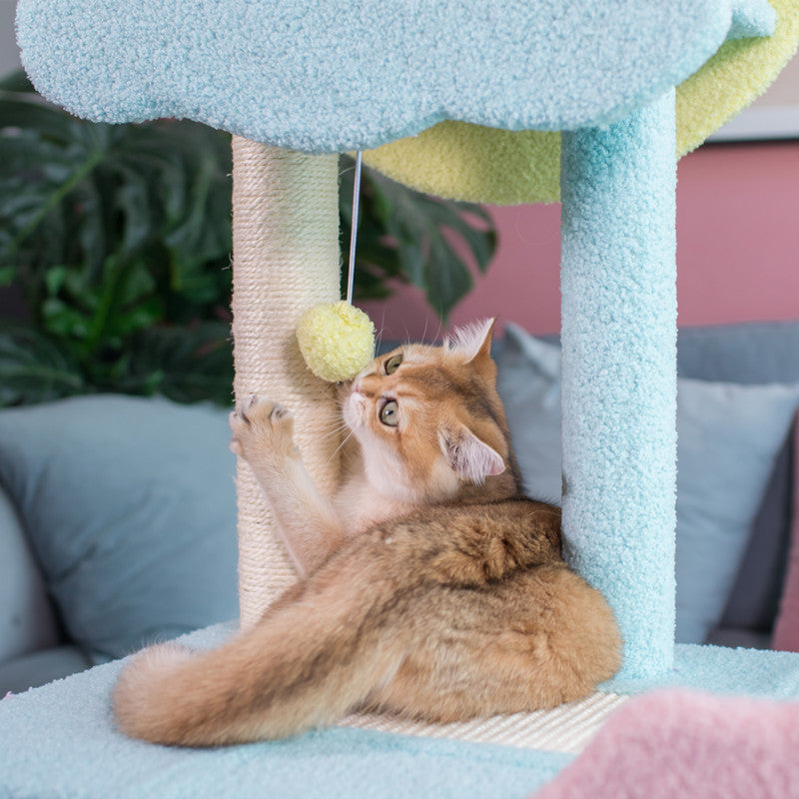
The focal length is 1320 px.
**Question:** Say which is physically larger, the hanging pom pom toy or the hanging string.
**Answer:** hanging pom pom toy

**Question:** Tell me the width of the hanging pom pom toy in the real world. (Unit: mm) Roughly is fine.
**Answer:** 53

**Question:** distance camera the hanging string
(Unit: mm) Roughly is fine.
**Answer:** 985

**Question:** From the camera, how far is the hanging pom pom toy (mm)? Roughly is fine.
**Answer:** 958

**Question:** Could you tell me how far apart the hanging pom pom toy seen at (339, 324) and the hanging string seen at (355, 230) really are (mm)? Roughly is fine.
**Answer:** 77

